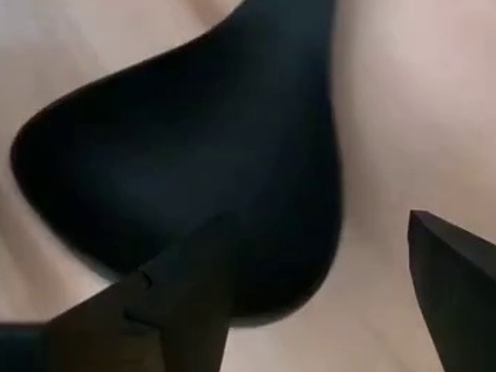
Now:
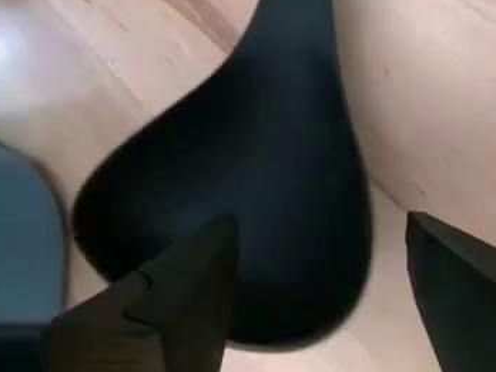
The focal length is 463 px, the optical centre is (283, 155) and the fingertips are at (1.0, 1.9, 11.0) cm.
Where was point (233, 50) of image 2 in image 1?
[221, 21]
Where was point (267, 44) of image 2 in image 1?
[259, 23]
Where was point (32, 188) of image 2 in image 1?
out of view
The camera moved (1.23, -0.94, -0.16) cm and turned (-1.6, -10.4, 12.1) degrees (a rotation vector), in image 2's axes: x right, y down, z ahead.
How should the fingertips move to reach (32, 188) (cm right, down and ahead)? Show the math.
In image 1: out of view, so can't triangulate
Depth ~ 22.2 cm
Right of the camera ~ -12.2 cm
Down from the camera ~ 1.6 cm
From the fingertips = (right, down, depth) - fingertips = (-12.2, 1.6, 22.2) - (1.0, 1.9, 11.0) = (-13.2, -0.3, 11.2) cm
Between the fingers? no
